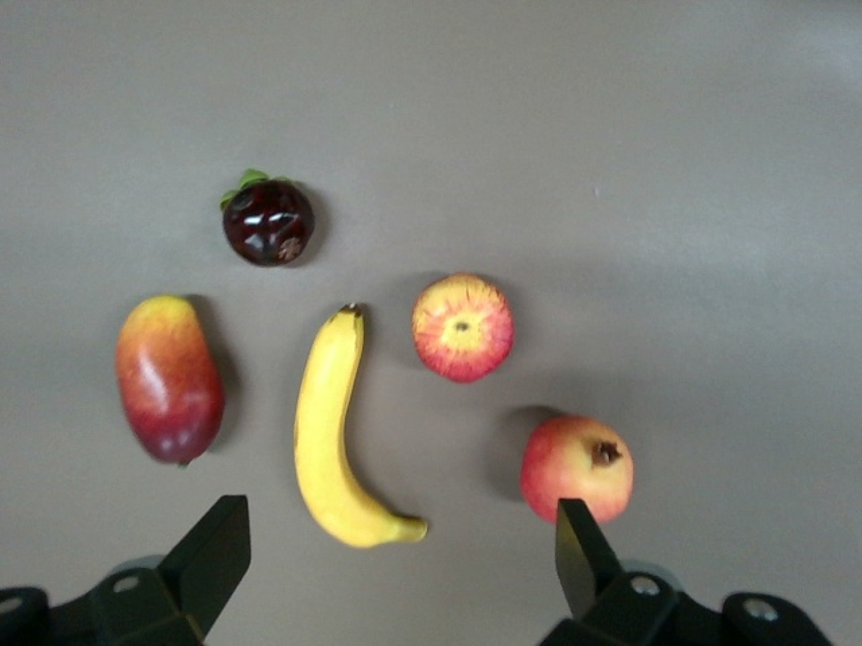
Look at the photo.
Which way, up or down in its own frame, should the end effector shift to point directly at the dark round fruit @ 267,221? up
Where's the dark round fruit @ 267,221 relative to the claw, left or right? left
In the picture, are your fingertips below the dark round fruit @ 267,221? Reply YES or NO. YES
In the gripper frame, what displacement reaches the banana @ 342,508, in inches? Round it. 2 inches to the left, then 4 inches down, then 8 inches forward
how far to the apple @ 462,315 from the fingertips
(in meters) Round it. 0.19 meters
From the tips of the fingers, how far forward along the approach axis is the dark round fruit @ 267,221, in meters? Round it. 0.19 meters
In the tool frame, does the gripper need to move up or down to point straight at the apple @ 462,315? up
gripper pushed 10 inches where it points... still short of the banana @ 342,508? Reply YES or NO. NO
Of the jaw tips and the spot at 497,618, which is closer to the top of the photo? the jaw tips
